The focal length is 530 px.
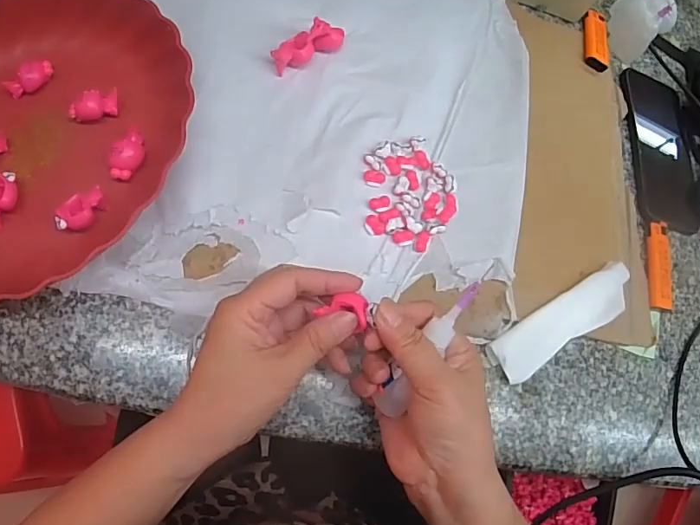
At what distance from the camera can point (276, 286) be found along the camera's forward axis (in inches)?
11.42

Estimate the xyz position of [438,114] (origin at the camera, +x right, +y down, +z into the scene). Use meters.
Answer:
(0.067, -0.114, 0.391)

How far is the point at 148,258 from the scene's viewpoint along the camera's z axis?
0.330 meters

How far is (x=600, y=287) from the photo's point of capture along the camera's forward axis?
0.384 metres

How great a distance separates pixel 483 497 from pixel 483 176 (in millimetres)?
226

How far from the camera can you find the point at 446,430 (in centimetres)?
27.2

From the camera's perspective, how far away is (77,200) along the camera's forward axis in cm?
31.8

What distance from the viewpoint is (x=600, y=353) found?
0.393m

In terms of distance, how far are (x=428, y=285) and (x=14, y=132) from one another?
327 millimetres

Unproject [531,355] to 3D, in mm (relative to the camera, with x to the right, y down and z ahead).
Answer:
(133, 63, 369)

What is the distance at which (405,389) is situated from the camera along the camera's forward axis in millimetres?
293

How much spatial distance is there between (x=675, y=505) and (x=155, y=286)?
1.298 meters

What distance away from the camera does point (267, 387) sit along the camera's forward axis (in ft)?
0.907

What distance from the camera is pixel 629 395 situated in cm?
39.3

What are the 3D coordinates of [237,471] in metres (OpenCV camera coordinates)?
(-0.098, 0.181, 0.430)

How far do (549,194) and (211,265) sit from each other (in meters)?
0.265
